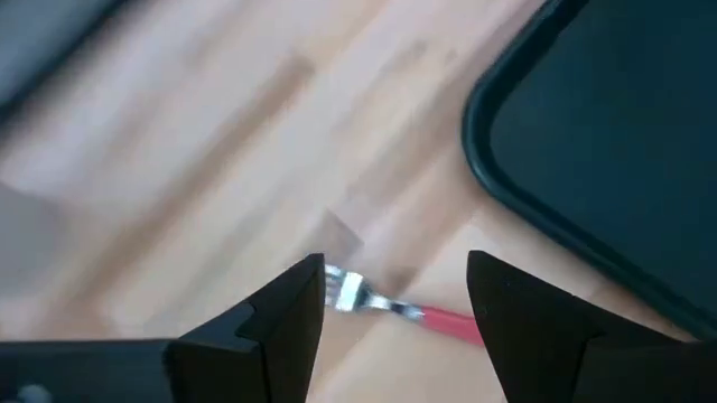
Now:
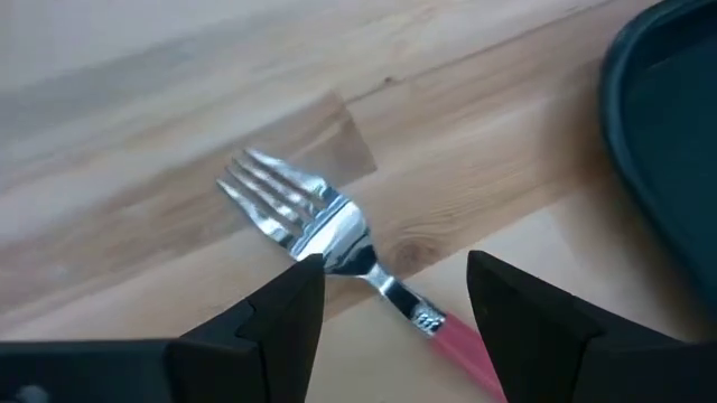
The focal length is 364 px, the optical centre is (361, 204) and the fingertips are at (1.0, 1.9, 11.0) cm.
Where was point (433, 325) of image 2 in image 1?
[420, 315]
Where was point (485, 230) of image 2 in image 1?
[437, 249]
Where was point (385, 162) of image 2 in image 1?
[367, 236]
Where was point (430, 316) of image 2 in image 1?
[417, 310]
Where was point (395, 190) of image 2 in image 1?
[377, 249]
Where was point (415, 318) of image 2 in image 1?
[409, 315]
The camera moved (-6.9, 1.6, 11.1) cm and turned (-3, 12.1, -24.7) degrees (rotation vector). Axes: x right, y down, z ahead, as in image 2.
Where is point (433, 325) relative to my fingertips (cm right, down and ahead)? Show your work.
In image 1: (420, 315)
Lens distortion: small
Without the rotation = (420, 315) rotated by (3, -12.1, 24.7) degrees = (298, 293)
Disparity in x = 298 - 433 = -135 px
Pixels from centre = 298 - 361 = -63 px
Depth = (focal length × move right - pixels from centre × move ahead) / disparity = (364 × (-6.9) - (-63) × 11.1) / (-135) = (-2511.6 - (-699.3)) / (-135) = -1812.3 / (-135) = 13.4 cm
Right of the camera = (x - centre x) × depth / focal length = (433 - 361) × 13.4 / 364 = 2.7 cm
Down from the camera = (y - centre y) × depth / focal length = (325 - 204) × 13.4 / 364 = 4.5 cm
From the fingertips = (right, down, depth) - fingertips = (2.7, 4.5, 13.4) - (1.0, 1.9, 11.0) = (1.7, 2.6, 2.4) cm
Between the fingers? no
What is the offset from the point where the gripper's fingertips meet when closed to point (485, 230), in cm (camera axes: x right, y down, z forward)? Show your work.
In image 1: (437, 249)
Lens distortion: small
Without the rotation = (437, 249) rotated by (3, -12.1, 24.7) degrees = (340, 241)
Disparity in x = 340 - 485 = -145 px
Pixels from centre = 340 - 361 = -21 px
Depth = (focal length × move right - pixels from centre × move ahead) / disparity = (364 × (-6.9) - (-21) × 11.1) / (-145) = (-2511.6 - (-233.1)) / (-145) = -2278.5 / (-145) = 15.7 cm
Right of the camera = (x - centre x) × depth / focal length = (485 - 361) × 15.7 / 364 = 5.3 cm
Down from the camera = (y - centre y) × depth / focal length = (230 - 204) × 15.7 / 364 = 1.1 cm
From the fingertips = (right, down, depth) - fingertips = (5.3, 1.1, 15.7) - (1.0, 1.9, 11.0) = (4.3, -0.8, 4.7) cm
Between the fingers? no
